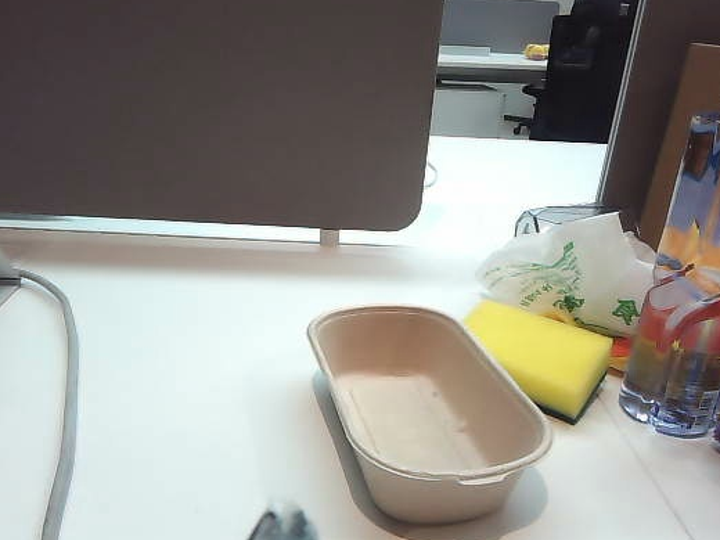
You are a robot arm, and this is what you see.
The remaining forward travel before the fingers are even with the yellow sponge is 11.0 inches.
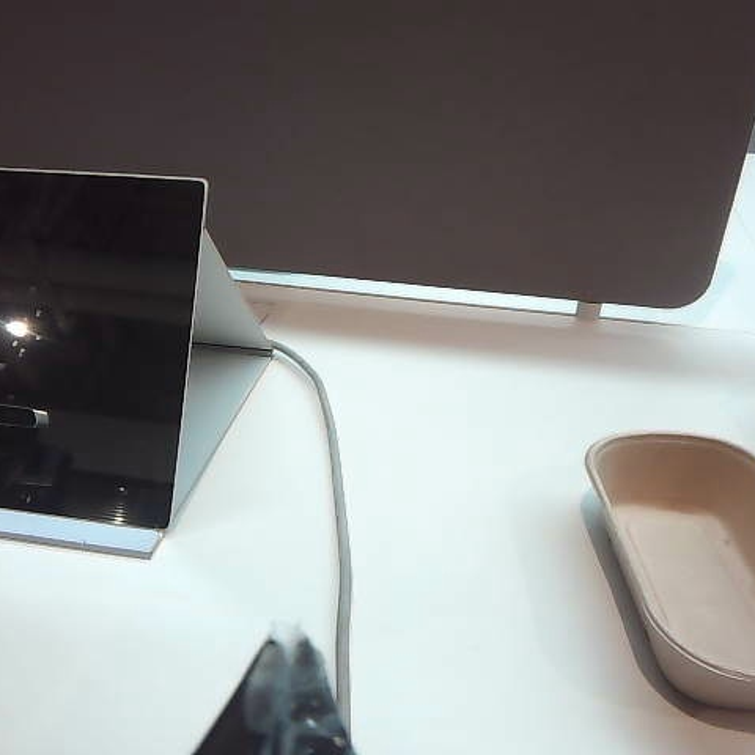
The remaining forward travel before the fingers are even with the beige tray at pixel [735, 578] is 9.5 inches.
